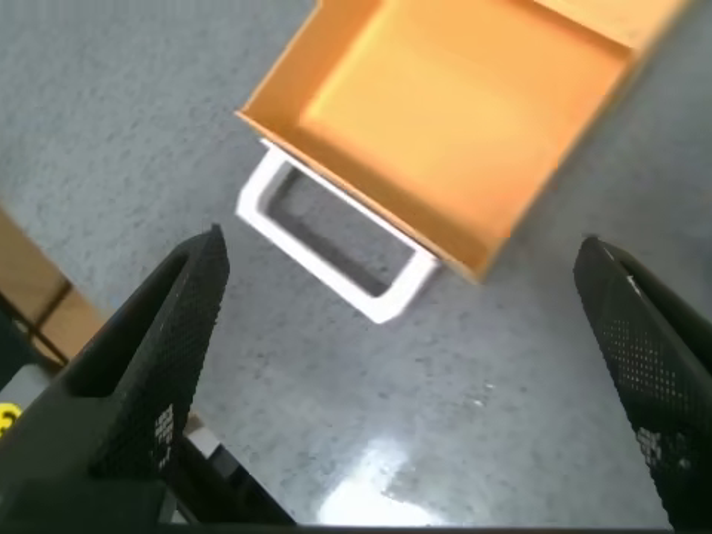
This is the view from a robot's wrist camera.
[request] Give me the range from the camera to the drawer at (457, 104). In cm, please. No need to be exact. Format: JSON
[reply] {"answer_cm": 35}
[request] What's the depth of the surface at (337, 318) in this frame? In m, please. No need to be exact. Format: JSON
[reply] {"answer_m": 0.35}
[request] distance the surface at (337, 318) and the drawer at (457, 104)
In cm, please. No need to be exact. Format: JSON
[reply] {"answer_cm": 18}
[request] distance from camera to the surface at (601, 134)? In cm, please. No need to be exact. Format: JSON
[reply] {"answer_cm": 32}
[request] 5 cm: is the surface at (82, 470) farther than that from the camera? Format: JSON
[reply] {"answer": true}
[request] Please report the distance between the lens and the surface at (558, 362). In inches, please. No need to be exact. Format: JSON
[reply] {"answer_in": 12}
